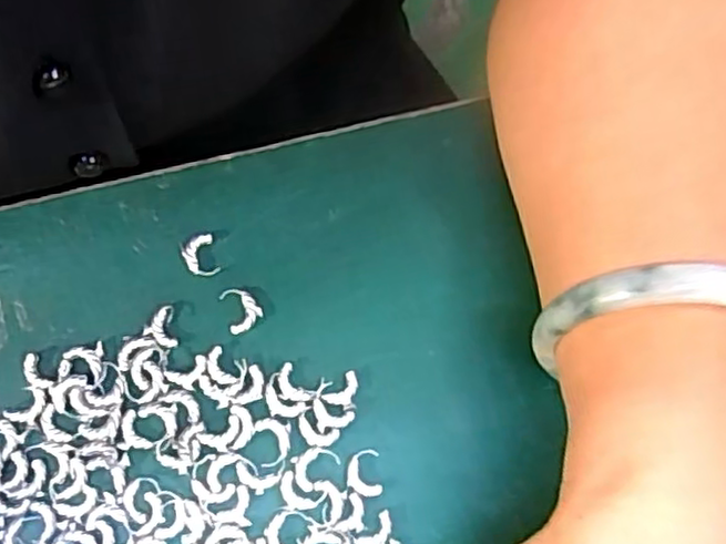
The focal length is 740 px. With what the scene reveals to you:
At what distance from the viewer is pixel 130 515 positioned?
223mm

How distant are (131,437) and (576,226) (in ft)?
0.49

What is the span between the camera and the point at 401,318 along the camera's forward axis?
25.8 centimetres

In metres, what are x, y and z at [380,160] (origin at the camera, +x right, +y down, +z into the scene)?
(0.005, -0.039, 0.270)

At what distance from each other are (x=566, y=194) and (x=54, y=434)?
0.17 meters

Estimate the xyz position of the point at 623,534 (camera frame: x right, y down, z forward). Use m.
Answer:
(0.059, 0.061, 0.181)

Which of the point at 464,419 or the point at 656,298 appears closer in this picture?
the point at 656,298

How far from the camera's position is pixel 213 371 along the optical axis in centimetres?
24.0

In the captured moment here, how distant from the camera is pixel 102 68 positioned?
191mm

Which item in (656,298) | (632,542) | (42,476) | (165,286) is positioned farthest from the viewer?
(165,286)

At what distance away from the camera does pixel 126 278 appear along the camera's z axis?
0.24 meters

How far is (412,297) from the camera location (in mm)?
261

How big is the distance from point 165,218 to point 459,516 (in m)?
0.14

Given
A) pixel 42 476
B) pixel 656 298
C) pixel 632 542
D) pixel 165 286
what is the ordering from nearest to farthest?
1. pixel 632 542
2. pixel 656 298
3. pixel 42 476
4. pixel 165 286

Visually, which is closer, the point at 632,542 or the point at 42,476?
the point at 632,542

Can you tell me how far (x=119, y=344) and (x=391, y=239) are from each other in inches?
3.95

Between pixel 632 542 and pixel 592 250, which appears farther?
pixel 592 250

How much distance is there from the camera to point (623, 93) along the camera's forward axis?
0.713 feet

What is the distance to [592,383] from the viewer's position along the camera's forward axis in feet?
0.67

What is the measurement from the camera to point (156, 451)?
0.756ft

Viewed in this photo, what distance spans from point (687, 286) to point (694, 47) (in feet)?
0.21

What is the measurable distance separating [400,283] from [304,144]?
0.195 feet

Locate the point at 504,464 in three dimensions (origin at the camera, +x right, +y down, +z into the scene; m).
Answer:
(0.045, 0.063, 0.251)
